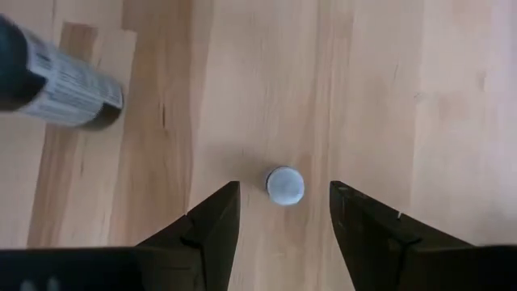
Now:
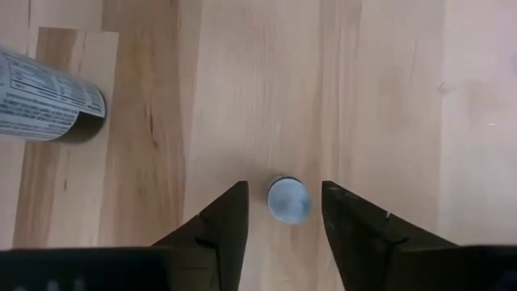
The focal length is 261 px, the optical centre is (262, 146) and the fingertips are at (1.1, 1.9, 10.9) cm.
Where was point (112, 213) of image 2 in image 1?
[124, 197]
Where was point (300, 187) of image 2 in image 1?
[295, 175]
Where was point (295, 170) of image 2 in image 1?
[290, 161]
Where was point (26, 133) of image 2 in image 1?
[62, 118]
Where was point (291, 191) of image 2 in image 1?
[287, 179]
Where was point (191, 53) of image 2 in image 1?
[201, 55]
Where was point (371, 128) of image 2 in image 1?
[357, 128]
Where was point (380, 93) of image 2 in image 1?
[366, 98]
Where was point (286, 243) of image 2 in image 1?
[280, 224]
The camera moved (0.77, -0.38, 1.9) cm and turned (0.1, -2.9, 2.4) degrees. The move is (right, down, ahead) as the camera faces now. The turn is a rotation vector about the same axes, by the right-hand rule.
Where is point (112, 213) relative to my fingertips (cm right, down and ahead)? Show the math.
Same point in image 1: (124, 197)
Lens distortion: small
With the camera's turn undone = (124, 197) rotated by (-0.1, 2.9, -2.4) degrees = (143, 202)
Parallax in x = 143 - 112 = 31 px
Pixels from centre = 143 - 262 = -119 px
Depth = (focal length * move right - pixels from centre * move ahead) / parallax = (261 * 0.77 - (-119) * 1.9) / 31 = (200.97 - (-226.1)) / 31 = 427.07 / 31 = 13.8 cm
Right of the camera = (x - centre x) * depth / focal length = (112 - 262) * 13.8 / 261 = -7.9 cm
Down from the camera = (y - centre y) * depth / focal length = (213 - 146) * 13.8 / 261 = 3.5 cm
From the fingertips = (right, down, depth) - fingertips = (-7.9, 3.5, 13.8) - (1.1, 1.9, 10.9) = (-9.0, 1.6, 2.9) cm
Between the fingers? no
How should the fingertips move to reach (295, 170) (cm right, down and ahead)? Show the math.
Same point in image 1: (290, 161)
Lens distortion: small, but the parallax is too slight for a reliable depth
Depth ≈ 13.7 cm
Right of the camera = (x - centre x) * depth / focal length = (295 - 262) * 13.7 / 261 = 1.7 cm
Down from the camera = (y - centre y) * depth / focal length = (170 - 146) * 13.7 / 261 = 1.3 cm
From the fingertips = (right, down, depth) - fingertips = (1.7, 1.3, 13.7) - (1.1, 1.9, 10.9) = (0.6, -0.6, 2.8) cm
Between the fingers? no
